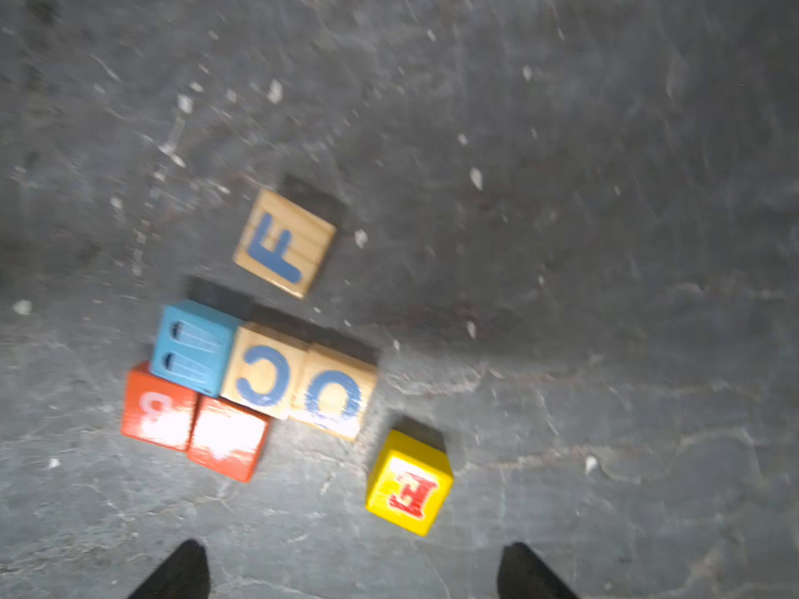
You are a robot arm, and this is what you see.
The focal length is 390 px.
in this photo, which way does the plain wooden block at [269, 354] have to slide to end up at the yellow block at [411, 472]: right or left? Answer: right
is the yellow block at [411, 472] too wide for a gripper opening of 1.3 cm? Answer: yes
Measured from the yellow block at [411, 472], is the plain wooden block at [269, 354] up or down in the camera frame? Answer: up
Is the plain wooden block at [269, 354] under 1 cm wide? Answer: no
